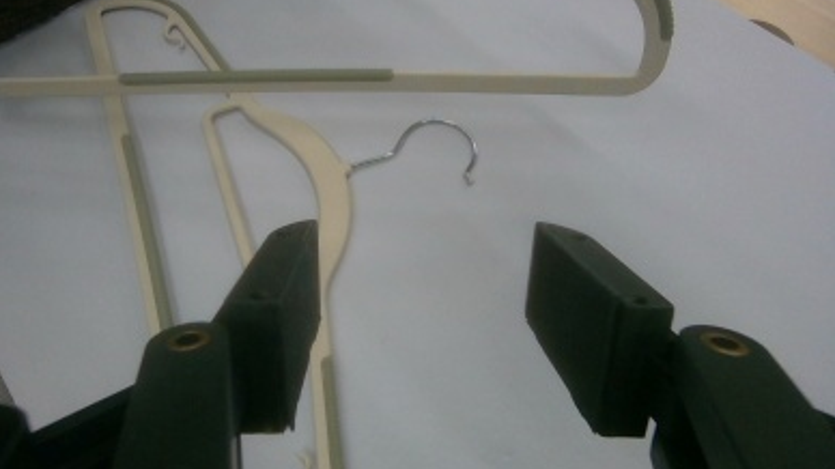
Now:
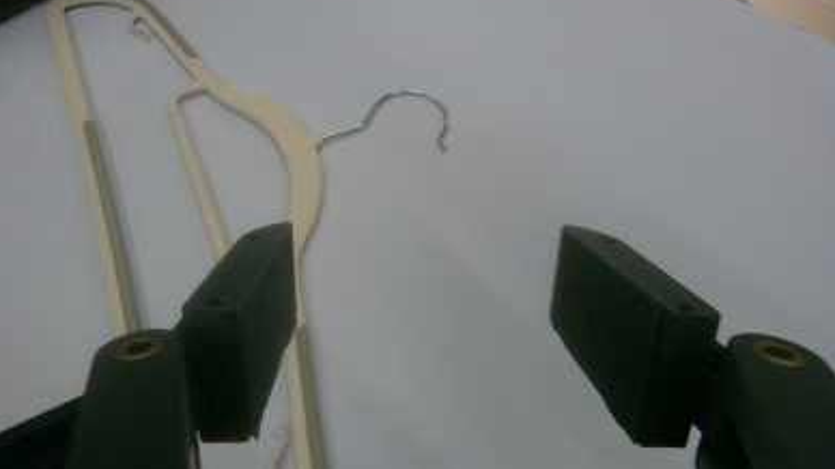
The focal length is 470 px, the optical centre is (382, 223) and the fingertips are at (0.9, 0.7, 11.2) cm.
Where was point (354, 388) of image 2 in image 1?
[372, 416]
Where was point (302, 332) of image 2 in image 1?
[327, 362]
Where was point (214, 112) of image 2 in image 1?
[247, 131]
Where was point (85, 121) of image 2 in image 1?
[122, 135]
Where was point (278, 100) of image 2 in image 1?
[310, 121]
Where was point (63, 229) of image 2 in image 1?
[103, 241]
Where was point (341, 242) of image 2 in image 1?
[366, 273]
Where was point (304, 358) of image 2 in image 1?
[329, 387]
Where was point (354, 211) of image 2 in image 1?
[379, 243]
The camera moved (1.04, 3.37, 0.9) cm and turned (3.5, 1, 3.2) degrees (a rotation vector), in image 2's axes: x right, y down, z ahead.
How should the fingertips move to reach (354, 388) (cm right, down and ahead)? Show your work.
Match in image 1: (372, 416)
Lens distortion: small
With the camera's turn undone = (372, 416) rotated by (-3.5, -1, -3.2) degrees = (375, 451)
Disparity in y = 451 - 388 = 63 px
Pixels from centre = 451 - 223 = 228 px
Depth = (focal length * move down - pixels from centre * move ahead) / disparity = (470 * 3.37 - 228 * 0.9) / 63 = (1583.9 - 205.2) / 63 = 1378.7 / 63 = 21.9 cm
Right of the camera = (x - centre x) * depth / focal length = (354 - 382) * 21.9 / 470 = -1.3 cm
Down from the camera = (y - centre y) * depth / focal length = (388 - 223) * 21.9 / 470 = 7.7 cm
From the fingertips = (right, down, depth) - fingertips = (-1.3, 7.7, 21.9) - (0.9, 0.7, 11.2) = (-2.2, 7.0, 10.7) cm
Is that point where the fingertips would close? no
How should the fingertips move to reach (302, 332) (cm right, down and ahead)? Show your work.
Match in image 1: (327, 362)
Lens distortion: small
With the camera's turn undone = (327, 362) rotated by (-3.5, -1, -3.2) degrees = (326, 397)
Disparity in y = 397 - 332 = 65 px
Pixels from centre = 397 - 223 = 174 px
Depth = (focal length * move down - pixels from centre * move ahead) / disparity = (470 * 3.37 - 174 * 0.9) / 65 = (1583.9 - 156.6) / 65 = 1427.3 / 65 = 22.0 cm
Right of the camera = (x - centre x) * depth / focal length = (302 - 382) * 22.0 / 470 = -3.7 cm
Down from the camera = (y - centre y) * depth / focal length = (332 - 223) * 22.0 / 470 = 5.1 cm
From the fingertips = (right, down, depth) - fingertips = (-3.7, 5.1, 22.0) - (0.9, 0.7, 11.2) = (-4.6, 4.4, 10.8) cm
Is that point where the fingertips would close? no
